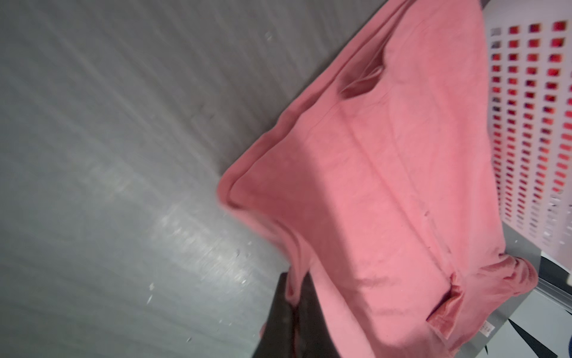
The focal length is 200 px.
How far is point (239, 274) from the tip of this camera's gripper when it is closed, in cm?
9.8

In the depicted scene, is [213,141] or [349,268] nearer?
[213,141]

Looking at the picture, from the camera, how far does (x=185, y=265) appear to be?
0.152 metres

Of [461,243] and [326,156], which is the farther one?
[461,243]

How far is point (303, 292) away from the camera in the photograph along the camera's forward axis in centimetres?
7.8

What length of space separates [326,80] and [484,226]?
32.7cm

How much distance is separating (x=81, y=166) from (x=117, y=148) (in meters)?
0.020

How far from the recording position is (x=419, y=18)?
6.13 inches

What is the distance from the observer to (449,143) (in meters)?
0.212

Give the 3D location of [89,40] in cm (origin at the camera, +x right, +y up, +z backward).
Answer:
(-10.0, 5.9, -9.7)

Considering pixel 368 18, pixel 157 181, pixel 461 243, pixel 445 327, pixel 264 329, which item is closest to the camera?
pixel 264 329

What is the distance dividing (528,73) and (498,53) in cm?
2.8

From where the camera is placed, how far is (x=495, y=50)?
0.179 metres

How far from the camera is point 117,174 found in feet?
0.387

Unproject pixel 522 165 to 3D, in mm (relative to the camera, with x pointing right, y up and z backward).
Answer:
(247, 6, -214)

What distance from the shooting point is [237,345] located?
0.654 feet

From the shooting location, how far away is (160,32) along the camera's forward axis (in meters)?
0.106

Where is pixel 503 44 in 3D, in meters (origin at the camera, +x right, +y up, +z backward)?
(0.180, 0.102, -0.170)

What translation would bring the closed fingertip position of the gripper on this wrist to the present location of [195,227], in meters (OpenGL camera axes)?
(-0.071, 0.013, -0.052)

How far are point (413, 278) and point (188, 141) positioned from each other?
0.320 m

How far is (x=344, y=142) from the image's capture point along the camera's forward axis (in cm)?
16.5

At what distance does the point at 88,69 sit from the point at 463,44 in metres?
0.268

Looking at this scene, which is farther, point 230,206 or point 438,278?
point 438,278

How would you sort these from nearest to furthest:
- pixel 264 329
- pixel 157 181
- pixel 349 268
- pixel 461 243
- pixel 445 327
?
pixel 264 329 → pixel 157 181 → pixel 349 268 → pixel 461 243 → pixel 445 327

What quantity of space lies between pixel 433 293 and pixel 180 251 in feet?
1.232

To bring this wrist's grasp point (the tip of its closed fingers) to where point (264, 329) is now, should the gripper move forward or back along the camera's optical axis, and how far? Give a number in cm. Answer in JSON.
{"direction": "back", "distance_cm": 3.3}

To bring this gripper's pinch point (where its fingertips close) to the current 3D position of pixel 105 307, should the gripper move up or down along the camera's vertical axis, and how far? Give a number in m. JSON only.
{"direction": "down", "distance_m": 0.037}
